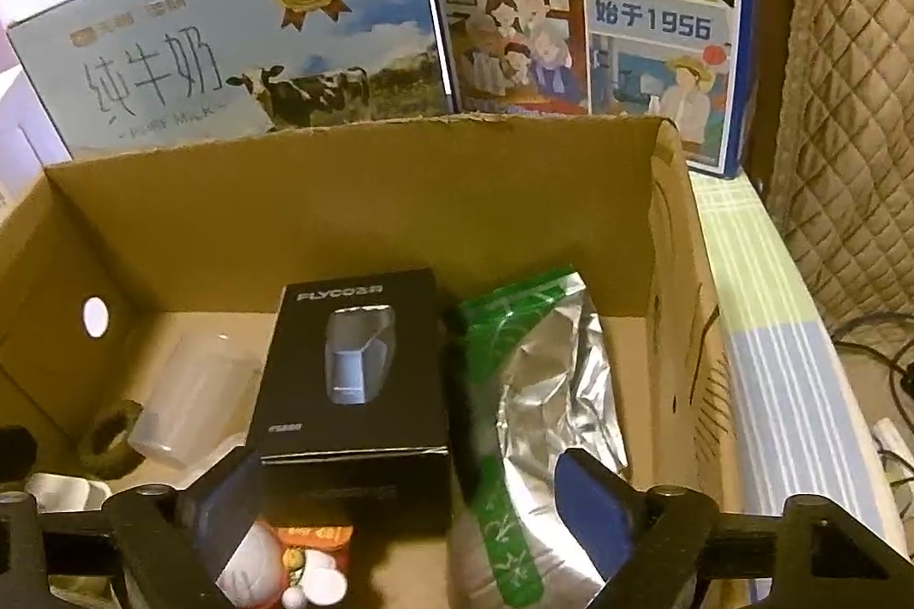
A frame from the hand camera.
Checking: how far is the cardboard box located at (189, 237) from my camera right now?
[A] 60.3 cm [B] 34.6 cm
B
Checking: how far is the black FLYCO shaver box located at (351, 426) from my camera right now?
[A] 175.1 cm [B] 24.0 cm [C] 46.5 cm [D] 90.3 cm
B
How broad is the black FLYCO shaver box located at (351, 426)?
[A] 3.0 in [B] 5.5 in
A
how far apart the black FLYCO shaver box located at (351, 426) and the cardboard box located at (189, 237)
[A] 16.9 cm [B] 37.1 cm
A
